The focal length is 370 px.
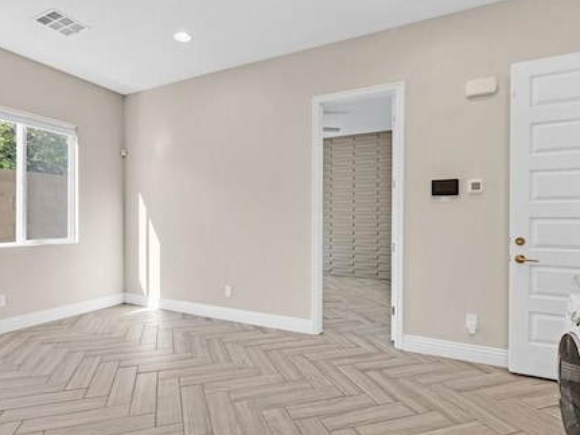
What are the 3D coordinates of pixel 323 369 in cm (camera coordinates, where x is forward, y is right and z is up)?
(281, 25, -114)

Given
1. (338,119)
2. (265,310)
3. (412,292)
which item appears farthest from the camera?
(338,119)

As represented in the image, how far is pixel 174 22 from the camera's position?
3.10 m

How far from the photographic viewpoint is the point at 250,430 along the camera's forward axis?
1.98 meters

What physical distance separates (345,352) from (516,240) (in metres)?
1.56

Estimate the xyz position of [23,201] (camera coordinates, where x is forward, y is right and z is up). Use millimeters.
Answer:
(3749, -2786, 169)

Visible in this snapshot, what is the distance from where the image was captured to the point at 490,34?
2951mm

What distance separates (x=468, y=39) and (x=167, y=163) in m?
3.33

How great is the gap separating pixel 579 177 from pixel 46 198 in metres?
4.83

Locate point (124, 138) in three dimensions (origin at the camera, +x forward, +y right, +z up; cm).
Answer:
(481, -219, 105)

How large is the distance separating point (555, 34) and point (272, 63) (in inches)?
92.0

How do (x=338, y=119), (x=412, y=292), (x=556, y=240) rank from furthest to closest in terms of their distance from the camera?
(x=338, y=119) > (x=412, y=292) > (x=556, y=240)

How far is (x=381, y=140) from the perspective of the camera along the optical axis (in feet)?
22.4

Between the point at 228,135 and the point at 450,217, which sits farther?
the point at 228,135

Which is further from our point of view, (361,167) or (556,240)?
(361,167)

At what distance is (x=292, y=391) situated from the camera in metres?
2.46

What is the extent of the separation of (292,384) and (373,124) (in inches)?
195

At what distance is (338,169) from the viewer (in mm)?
7271

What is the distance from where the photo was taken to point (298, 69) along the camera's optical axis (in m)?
3.71

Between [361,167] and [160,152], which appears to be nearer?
[160,152]

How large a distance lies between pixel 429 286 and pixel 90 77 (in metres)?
4.25

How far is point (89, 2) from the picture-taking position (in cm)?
277

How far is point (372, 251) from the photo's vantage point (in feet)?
22.5
